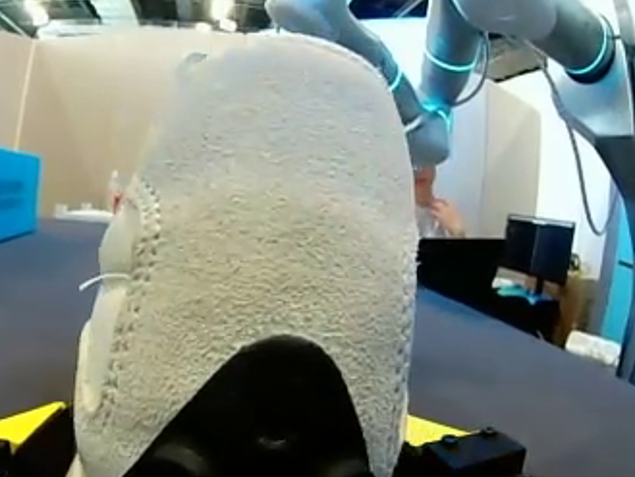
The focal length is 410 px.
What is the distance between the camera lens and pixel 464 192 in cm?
239.3

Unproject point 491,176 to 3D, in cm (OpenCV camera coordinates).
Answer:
(115.2, -40.0, 248.7)

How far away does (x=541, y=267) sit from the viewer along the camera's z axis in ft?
7.503

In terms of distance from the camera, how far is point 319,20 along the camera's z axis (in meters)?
0.502

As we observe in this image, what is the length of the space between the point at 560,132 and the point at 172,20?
5.733 metres

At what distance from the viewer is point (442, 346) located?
329mm

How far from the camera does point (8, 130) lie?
6.800 ft

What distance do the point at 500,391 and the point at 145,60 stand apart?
2557 mm

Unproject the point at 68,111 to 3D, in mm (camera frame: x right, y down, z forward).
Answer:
(-1539, -849, 2162)

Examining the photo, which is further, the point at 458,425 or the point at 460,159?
the point at 460,159

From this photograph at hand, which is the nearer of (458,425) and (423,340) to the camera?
(458,425)

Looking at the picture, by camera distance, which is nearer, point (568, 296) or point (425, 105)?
point (425, 105)

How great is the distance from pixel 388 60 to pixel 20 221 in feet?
2.124

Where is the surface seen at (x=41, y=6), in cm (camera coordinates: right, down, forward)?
(-385.4, -362.2, 435.2)

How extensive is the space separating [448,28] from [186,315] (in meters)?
0.621

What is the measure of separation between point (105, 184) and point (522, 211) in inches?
110.31

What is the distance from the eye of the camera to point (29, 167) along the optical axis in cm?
55.5

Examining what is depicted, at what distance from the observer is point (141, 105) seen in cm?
221.1

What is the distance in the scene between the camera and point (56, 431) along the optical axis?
78 millimetres

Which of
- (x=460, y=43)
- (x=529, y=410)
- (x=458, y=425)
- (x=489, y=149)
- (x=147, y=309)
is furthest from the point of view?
(x=489, y=149)

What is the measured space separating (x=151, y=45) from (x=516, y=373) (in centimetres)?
257.3

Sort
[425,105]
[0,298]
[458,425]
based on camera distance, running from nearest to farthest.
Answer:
1. [458,425]
2. [0,298]
3. [425,105]

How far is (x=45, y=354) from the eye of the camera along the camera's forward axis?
7.18 inches
